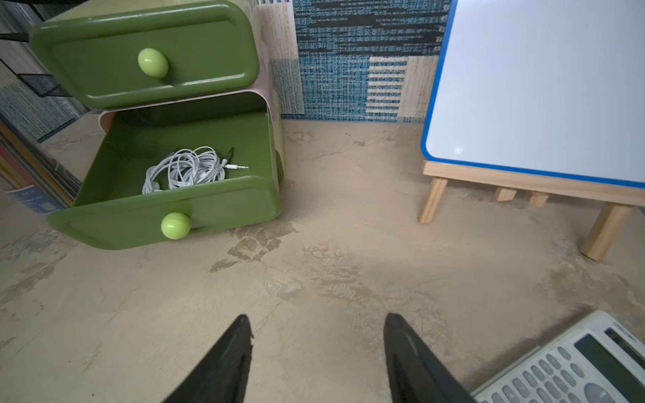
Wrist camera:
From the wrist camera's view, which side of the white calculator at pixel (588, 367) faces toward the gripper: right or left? left
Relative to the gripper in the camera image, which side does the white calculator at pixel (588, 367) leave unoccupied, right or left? left
